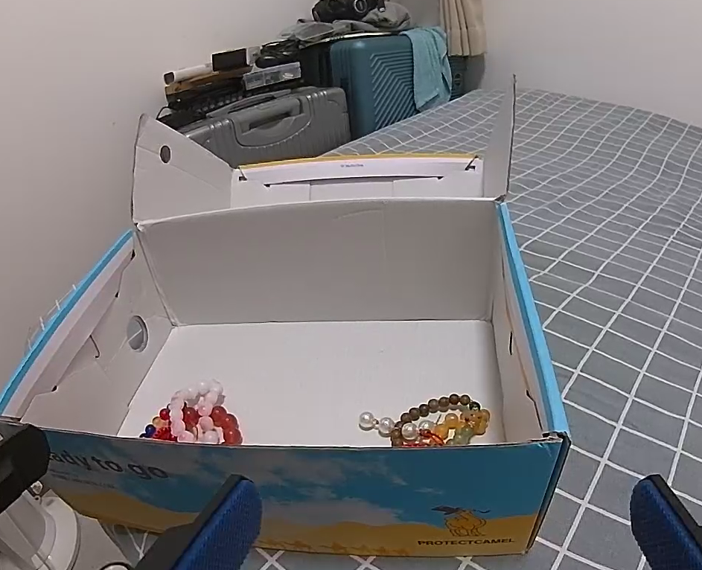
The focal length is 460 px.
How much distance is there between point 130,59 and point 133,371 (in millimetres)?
852

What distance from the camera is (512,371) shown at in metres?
0.27

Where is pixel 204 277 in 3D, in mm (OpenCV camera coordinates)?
(-141, -11, 426)

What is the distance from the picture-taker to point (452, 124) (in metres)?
1.05

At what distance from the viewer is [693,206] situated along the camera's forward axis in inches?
24.75

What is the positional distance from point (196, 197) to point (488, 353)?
383 mm

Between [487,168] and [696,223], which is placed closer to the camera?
[487,168]

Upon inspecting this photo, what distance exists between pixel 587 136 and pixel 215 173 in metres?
0.80

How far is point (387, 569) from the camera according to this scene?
8.98 inches

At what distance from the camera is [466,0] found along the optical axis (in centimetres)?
111.0

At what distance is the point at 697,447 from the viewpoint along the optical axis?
246 millimetres

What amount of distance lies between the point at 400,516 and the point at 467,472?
0.05 meters

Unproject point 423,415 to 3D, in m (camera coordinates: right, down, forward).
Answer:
(0.051, 0.094, 0.320)

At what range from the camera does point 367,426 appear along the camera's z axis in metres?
0.32

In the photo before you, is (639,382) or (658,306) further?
(658,306)

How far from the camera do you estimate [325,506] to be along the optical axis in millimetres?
204

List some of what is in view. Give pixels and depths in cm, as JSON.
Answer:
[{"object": "small camel drawing", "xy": [465, 520], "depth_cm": 20.0}, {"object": "beads", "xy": [200, 417], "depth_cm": 33.0}, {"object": "box", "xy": [320, 502], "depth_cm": 20.2}]

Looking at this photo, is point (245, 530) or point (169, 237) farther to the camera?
point (169, 237)
